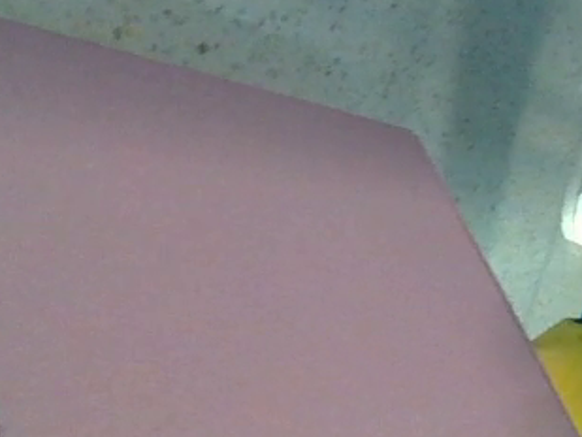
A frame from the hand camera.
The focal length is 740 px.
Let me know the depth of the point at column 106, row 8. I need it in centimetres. ~19.7 cm.
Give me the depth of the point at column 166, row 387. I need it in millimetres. ~118 mm.
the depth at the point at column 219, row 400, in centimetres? ~12.5 cm.
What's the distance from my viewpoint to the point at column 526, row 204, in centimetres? ~47.1 cm.
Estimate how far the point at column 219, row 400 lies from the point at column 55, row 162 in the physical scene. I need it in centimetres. ~5.0 cm.
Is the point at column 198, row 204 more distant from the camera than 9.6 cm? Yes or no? Yes.
